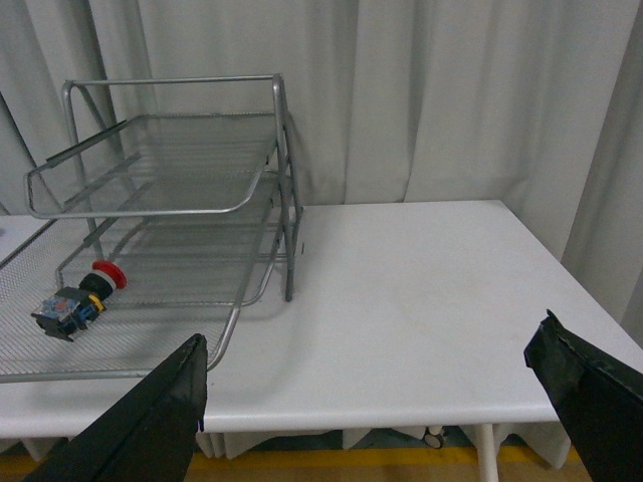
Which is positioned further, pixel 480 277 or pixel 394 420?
pixel 480 277

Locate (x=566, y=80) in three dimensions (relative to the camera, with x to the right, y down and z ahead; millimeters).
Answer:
(383, -260, 622)

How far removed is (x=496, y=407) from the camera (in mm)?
385

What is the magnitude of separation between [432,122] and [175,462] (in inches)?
27.07

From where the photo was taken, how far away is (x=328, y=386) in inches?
16.34

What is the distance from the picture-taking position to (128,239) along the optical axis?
2.230ft

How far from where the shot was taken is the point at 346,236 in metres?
0.68

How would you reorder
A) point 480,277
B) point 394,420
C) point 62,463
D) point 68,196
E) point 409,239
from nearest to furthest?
point 62,463, point 394,420, point 68,196, point 480,277, point 409,239

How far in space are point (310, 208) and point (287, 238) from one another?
0.23 metres

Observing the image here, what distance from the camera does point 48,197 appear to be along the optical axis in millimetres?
427

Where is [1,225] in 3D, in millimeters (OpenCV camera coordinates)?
(-603, -39, 746)

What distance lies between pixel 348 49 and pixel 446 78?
16.5 centimetres

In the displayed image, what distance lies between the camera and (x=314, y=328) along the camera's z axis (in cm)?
49.0

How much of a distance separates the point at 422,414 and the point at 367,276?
0.757 feet

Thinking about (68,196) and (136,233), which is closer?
(68,196)

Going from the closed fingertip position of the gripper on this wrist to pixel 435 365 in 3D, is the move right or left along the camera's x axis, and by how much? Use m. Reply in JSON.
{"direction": "right", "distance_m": 0.116}

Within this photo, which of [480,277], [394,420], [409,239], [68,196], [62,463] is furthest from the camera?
[409,239]

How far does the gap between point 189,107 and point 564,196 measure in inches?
25.85

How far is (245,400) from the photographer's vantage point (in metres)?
0.40

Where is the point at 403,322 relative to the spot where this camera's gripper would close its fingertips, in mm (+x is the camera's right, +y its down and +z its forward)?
(93, 73, 394)

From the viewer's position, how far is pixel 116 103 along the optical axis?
2.127 feet

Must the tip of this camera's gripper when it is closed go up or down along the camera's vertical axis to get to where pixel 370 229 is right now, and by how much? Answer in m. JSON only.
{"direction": "up", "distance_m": 0.051}

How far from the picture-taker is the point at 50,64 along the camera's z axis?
1.979 feet

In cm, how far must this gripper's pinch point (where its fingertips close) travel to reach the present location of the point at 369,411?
32.0

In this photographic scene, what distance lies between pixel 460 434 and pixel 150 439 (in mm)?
1015

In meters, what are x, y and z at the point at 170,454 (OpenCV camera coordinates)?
(-0.031, 0.042, 0.080)

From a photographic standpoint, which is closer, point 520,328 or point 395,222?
point 520,328
